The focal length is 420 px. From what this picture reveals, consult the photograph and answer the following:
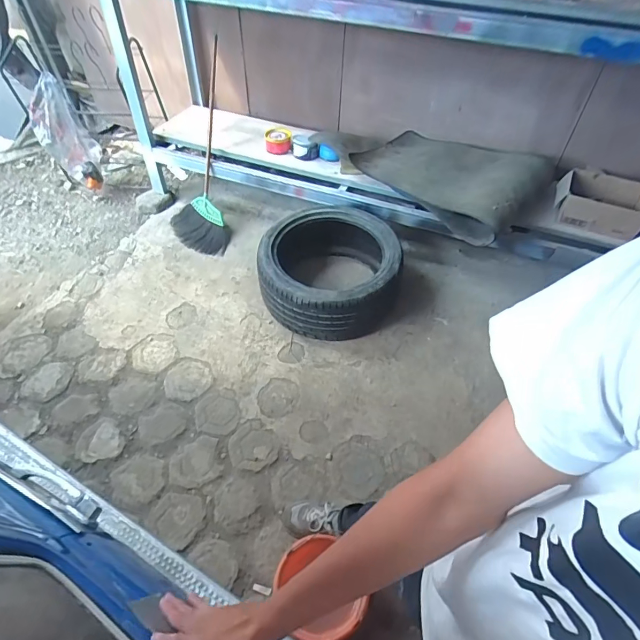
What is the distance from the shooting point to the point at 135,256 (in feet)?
6.953

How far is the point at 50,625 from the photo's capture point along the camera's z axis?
397mm

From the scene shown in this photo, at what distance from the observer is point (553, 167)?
1.817 m

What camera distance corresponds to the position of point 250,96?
2.436m

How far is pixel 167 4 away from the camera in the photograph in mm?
2002

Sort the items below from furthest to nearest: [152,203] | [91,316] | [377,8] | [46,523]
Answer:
[152,203], [91,316], [377,8], [46,523]

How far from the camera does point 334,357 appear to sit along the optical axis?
177.5cm

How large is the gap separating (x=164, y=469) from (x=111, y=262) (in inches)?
45.34

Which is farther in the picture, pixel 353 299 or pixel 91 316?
pixel 91 316

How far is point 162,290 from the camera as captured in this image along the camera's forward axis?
6.502ft

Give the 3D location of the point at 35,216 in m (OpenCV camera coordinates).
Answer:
(-1.619, -0.586, 2.414)

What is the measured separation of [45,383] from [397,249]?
4.921 ft

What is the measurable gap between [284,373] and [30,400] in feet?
3.150

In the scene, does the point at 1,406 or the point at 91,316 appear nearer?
the point at 1,406

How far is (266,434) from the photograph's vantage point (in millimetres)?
1535

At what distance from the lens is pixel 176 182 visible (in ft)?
8.511

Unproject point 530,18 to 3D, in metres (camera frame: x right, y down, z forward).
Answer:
(0.552, -0.792, 1.115)

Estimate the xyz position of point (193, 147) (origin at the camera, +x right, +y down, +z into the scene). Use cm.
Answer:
(-65.2, -89.2, 219.3)

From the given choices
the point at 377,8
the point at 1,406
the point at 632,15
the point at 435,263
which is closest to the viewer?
the point at 632,15

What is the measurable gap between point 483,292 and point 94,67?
211.3 centimetres

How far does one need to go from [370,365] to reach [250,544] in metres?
0.782

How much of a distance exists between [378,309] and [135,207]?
1.545 metres

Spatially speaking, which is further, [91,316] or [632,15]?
[91,316]
